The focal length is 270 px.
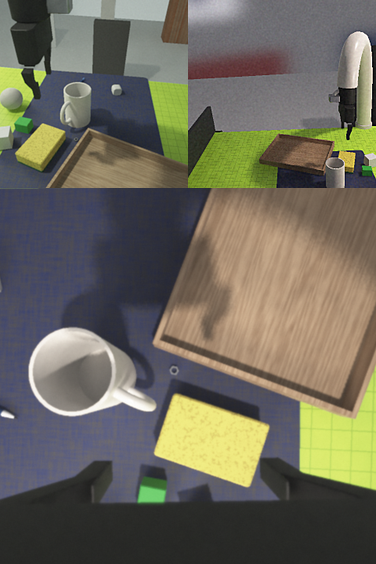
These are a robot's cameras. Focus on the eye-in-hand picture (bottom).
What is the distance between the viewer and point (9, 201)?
327 mm

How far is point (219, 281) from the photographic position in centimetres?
32.9

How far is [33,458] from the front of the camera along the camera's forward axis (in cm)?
31.5

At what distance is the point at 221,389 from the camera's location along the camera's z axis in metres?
0.327

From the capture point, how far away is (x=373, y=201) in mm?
339

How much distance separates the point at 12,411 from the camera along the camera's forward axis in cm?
31.6

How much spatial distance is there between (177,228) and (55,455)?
314 millimetres

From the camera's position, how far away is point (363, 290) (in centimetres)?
33.4

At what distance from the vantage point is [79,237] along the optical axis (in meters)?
0.328

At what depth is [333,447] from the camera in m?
0.330

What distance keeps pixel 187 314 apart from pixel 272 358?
4.50 inches

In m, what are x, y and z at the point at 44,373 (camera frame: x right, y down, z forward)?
(-0.130, -0.003, 0.234)

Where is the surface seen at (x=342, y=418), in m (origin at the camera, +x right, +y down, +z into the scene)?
(0.181, 0.050, 0.332)

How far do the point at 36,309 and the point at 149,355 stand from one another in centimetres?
15.2

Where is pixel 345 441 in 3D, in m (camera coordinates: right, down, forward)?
(0.184, 0.077, 0.331)

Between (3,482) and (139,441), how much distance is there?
0.175m
